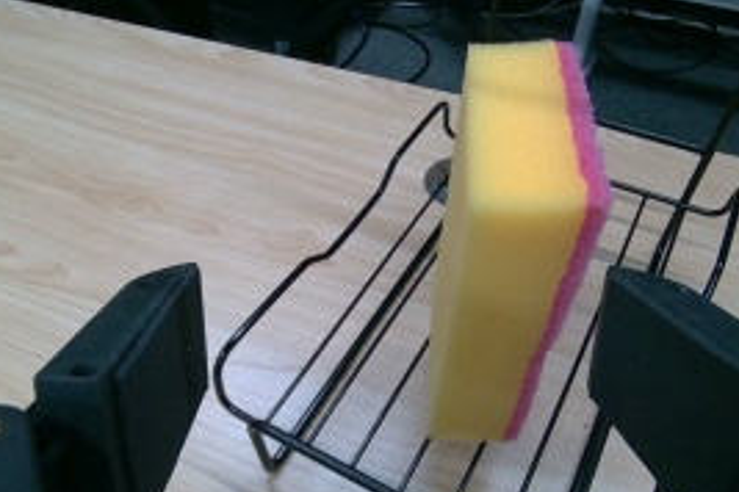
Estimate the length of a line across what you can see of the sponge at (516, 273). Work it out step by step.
Actual size ≈ 12.2 cm
Edge pixels: (491, 438), (552, 42)
Size in the image = √((552 - 491)² + (438 - 42)²) = 401 px
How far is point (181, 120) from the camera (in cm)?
40.4
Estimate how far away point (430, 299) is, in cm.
29.4
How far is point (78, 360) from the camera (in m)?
0.07
